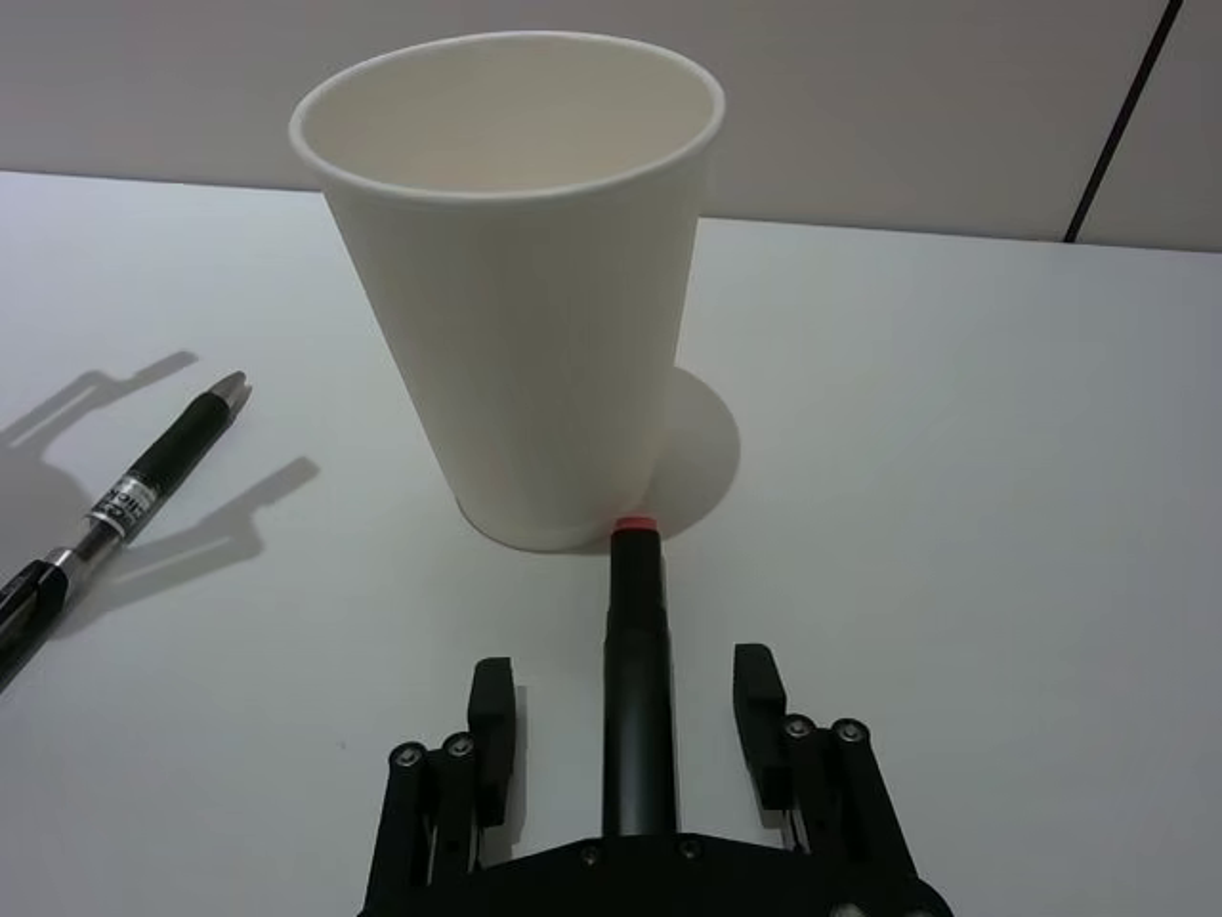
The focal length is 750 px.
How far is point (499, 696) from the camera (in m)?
0.157
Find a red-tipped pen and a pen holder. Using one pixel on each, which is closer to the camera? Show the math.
Red-tipped pen: at (638, 595), depth ≈ 18.1 cm
Pen holder: at (518, 289), depth ≈ 13.5 cm
Compare the depths: 13.5 < 18.1
Closer: pen holder
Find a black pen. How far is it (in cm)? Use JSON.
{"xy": [117, 514], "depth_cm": 21.4}
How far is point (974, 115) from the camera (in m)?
0.292
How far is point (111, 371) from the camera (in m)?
0.275
